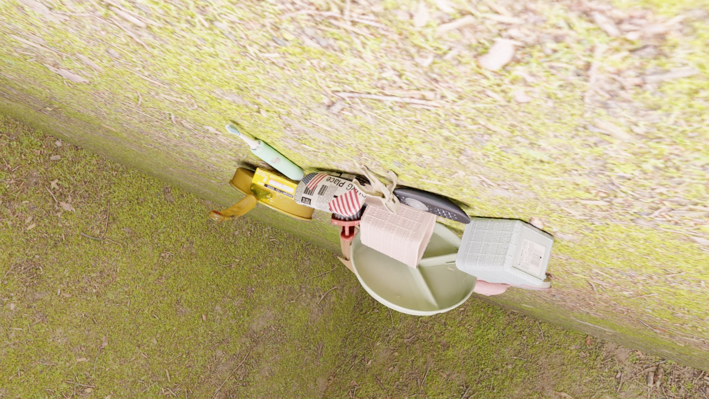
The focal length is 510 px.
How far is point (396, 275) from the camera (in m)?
0.895
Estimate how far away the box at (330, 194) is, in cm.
85.0
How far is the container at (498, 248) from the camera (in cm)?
77.9
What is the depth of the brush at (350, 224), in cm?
93.4
